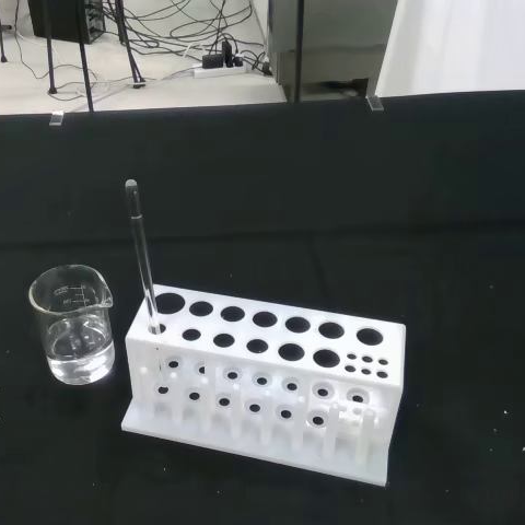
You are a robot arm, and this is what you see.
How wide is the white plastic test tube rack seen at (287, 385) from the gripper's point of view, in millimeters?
132 millimeters
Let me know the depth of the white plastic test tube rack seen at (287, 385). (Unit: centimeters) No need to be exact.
55 centimeters
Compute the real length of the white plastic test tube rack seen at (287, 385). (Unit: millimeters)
226 millimeters
